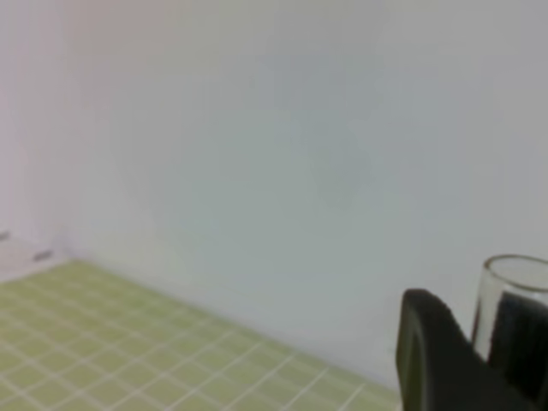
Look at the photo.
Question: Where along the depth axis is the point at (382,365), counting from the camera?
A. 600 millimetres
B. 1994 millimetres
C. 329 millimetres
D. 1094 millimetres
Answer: A

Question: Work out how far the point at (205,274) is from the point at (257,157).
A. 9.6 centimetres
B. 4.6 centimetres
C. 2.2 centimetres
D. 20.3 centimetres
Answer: D

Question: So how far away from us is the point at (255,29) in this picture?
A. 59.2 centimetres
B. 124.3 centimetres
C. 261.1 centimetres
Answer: A

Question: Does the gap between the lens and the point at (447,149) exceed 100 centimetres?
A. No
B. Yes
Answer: A

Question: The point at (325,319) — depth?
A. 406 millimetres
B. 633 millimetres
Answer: B

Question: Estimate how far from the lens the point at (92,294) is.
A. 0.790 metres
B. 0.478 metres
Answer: A

